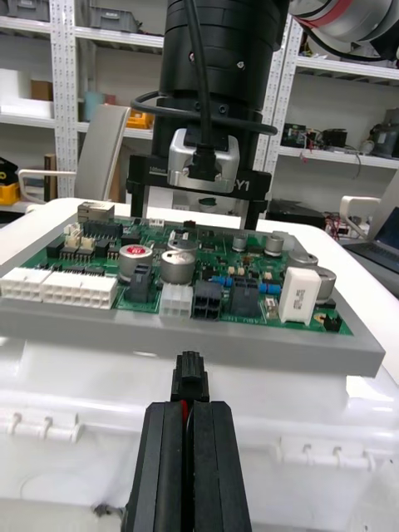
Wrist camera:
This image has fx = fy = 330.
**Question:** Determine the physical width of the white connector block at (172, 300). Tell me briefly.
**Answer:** Close to 1.5 centimetres.

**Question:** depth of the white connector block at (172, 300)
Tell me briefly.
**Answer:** Around 15.0 centimetres.

